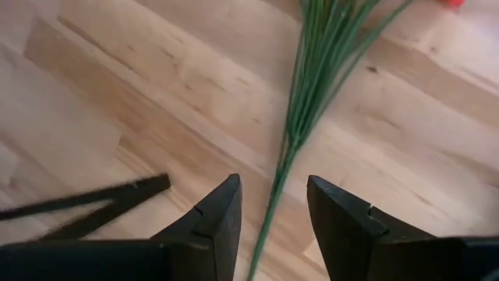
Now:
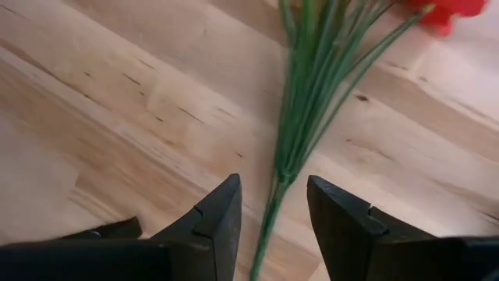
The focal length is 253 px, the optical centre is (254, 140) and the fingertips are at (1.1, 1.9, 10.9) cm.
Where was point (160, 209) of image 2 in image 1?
[186, 167]
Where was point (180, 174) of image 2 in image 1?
[204, 136]
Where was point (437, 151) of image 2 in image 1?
[445, 121]
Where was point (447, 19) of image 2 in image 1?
out of view
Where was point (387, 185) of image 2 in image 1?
[392, 153]
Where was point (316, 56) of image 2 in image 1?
[326, 28]
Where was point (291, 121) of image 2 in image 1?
[301, 91]
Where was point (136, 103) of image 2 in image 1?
[169, 73]
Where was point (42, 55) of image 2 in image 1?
[96, 33]
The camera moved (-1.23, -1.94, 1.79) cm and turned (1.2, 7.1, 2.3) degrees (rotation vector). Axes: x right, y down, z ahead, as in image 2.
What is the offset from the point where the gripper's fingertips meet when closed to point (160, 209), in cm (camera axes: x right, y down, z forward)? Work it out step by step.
Same point in image 1: (186, 167)
Lens distortion: small
Without the rotation = (186, 167) rotated by (-1.2, -7.1, -2.3) degrees = (152, 177)
Disparity in y = 177 - 209 = -32 px
Pixels from centre = 177 - 140 = 37 px
Depth = (focal length * move down - pixels from centre * move ahead) / disparity = (253 * (-1.94) - 37 * 1.79) / (-32) = (-490.82 - 66.23) / (-32) = -557.05 / (-32) = 17.4 cm
Right of the camera = (x - centre x) * depth / focal length = (160 - 254) * 17.4 / 253 = -6.5 cm
Down from the camera = (y - centre y) * depth / focal length = (209 - 140) * 17.4 / 253 = 4.7 cm
From the fingertips = (right, down, depth) - fingertips = (-6.5, 4.7, 17.4) - (1.1, 1.9, 10.9) = (-7.6, 2.8, 6.5) cm
Between the fingers? no
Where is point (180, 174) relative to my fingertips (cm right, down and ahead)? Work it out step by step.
Same point in image 1: (204, 136)
Lens distortion: small
Without the rotation = (204, 136) rotated by (-1.2, -7.1, -2.3) degrees = (170, 144)
Disparity in y = 144 - 174 = -30 px
Pixels from centre = 144 - 140 = 4 px
Depth = (focal length * move down - pixels from centre * move ahead) / disparity = (253 * (-1.94) - 4 * 1.79) / (-30) = (-490.82 - 7.16) / (-30) = -497.98 / (-30) = 16.6 cm
Right of the camera = (x - centre x) * depth / focal length = (180 - 254) * 16.6 / 253 = -4.9 cm
Down from the camera = (y - centre y) * depth / focal length = (174 - 140) * 16.6 / 253 = 2.2 cm
From the fingertips = (right, down, depth) - fingertips = (-4.9, 2.2, 16.6) - (1.1, 1.9, 10.9) = (-6.0, 0.3, 5.7) cm
Between the fingers? no
